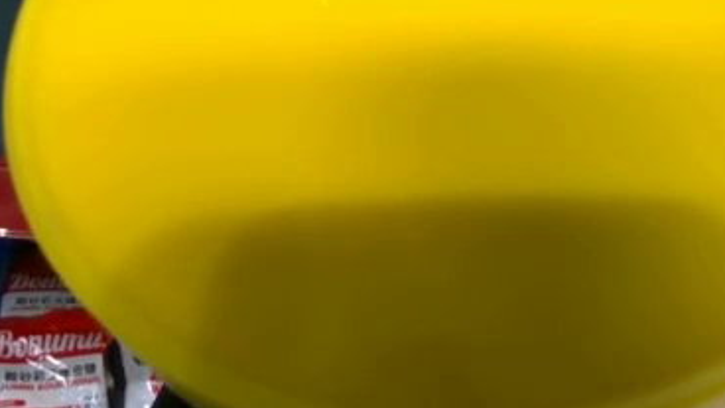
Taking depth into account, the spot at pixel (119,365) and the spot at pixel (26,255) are 18 cm apart.
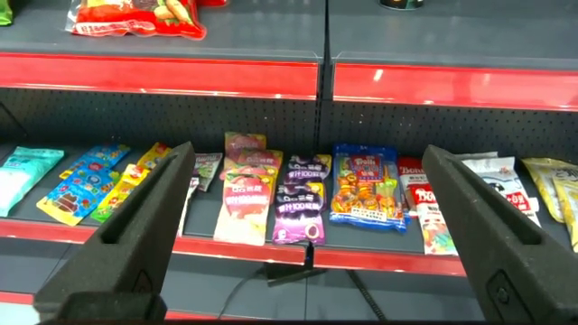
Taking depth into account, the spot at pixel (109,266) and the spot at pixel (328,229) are 58 cm apart.
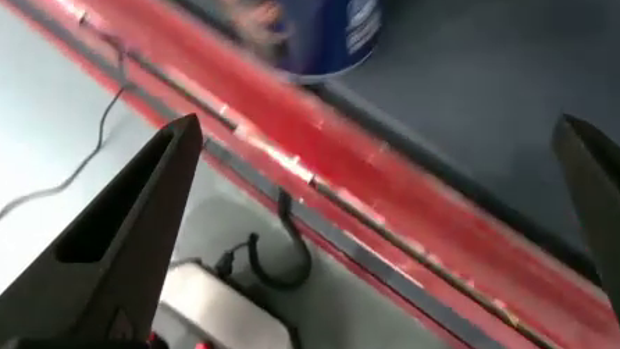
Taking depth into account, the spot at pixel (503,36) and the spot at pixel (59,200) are 120 cm apart.
